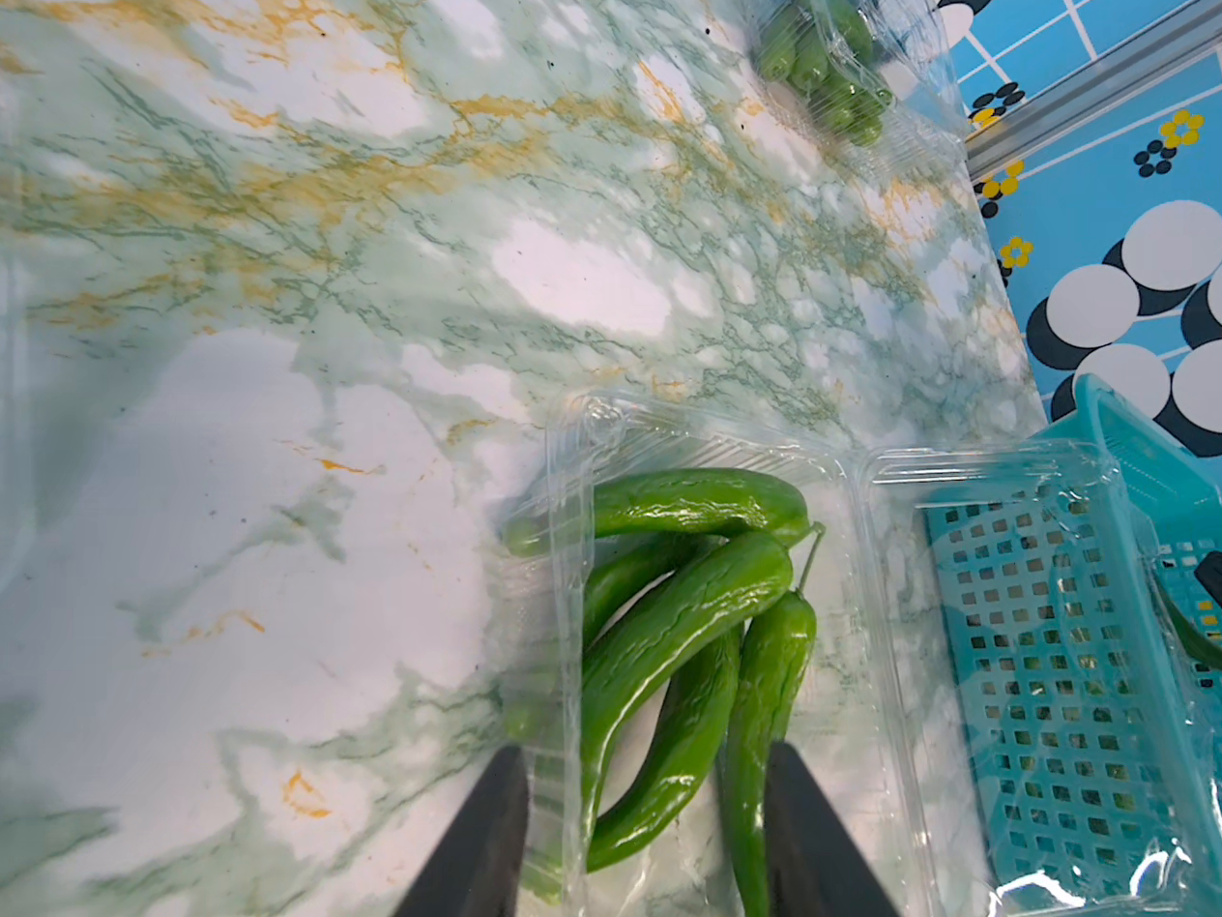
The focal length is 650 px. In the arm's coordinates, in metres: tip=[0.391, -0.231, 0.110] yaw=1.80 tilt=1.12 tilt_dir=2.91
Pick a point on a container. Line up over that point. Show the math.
Container: pixel (1057, 911)
Where the gripper would land: (368, 770)
Gap right in the image ≈ 0.317 m
Gap up in the image ≈ -0.057 m
Image right, in the arm's axes = (cos(yaw), sin(yaw)) = (cos(1.80), sin(1.80)) = (-0.227, 0.974)
Image up, in the arm's axes = (-sin(yaw), cos(yaw)) = (-0.974, -0.227)
Move = gap right × image right + gap up × image up = 0.317 × (-0.227, 0.974) + (-0.057) × (-0.974, -0.227) = (-0.016, 0.322) m
Goal = tip + move = (0.391, -0.231) + (-0.016, 0.322) = (0.375, 0.091) m
Length of the move = √((-0.016)² + 0.322²) = 0.322 m
Lined up to begin with (within 0.02 m)? 0.322 ≥ 0.02, so no
